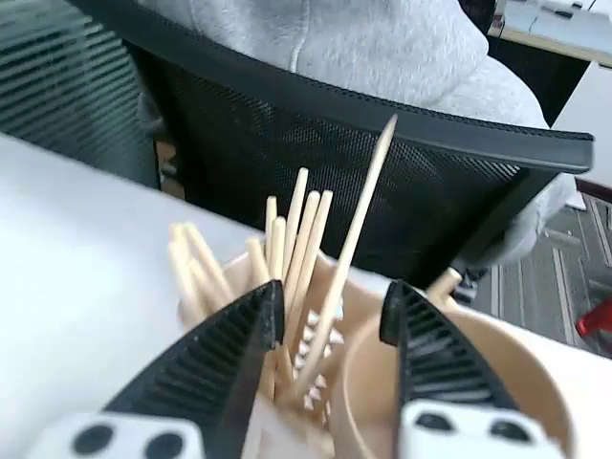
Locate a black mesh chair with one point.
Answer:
(287, 143)

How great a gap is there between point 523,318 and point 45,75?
138.7 cm

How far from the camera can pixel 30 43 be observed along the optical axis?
73.1cm

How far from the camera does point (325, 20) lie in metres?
0.363

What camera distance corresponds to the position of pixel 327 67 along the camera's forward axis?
36.6 cm

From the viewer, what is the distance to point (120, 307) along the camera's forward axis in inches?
13.97

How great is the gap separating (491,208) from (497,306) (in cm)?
103.0

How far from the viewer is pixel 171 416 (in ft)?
0.263

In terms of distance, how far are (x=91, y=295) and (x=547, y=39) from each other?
4.308 ft

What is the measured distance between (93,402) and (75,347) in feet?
0.159

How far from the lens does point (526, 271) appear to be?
1.508 metres

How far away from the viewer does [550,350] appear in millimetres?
389

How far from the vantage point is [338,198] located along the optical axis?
46.6 cm

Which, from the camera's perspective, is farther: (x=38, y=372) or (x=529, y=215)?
(x=529, y=215)

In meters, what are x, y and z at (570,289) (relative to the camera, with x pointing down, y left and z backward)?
(0.204, -0.876, -1.485)

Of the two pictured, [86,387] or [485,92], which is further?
[485,92]

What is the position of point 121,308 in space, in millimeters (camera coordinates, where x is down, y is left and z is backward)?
(64, 158, -354)
